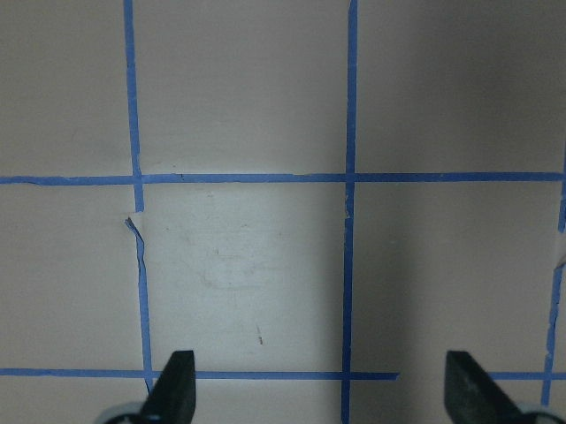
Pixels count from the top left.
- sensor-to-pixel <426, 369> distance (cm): 49.0
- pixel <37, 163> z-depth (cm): 46.2
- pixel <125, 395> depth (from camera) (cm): 50.3
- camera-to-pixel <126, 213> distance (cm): 46.9
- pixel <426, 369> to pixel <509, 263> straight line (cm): 15.8
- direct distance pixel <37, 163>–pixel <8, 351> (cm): 23.5
